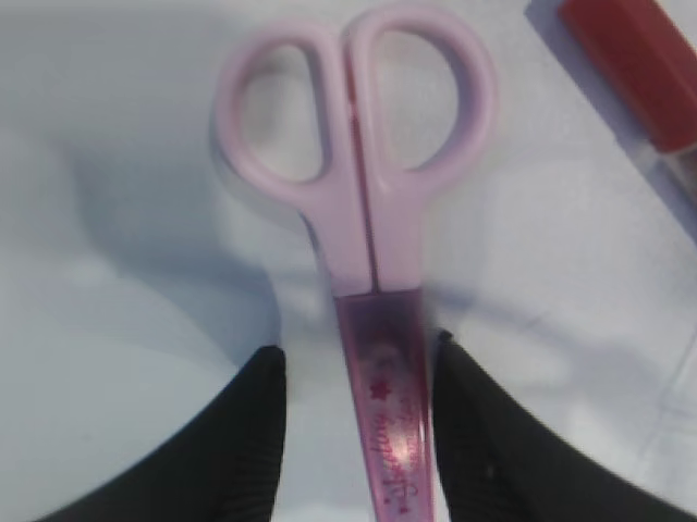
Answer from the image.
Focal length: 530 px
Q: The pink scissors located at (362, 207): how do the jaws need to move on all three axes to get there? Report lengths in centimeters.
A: 0.0 cm right, 4.0 cm up and 0.6 cm forward
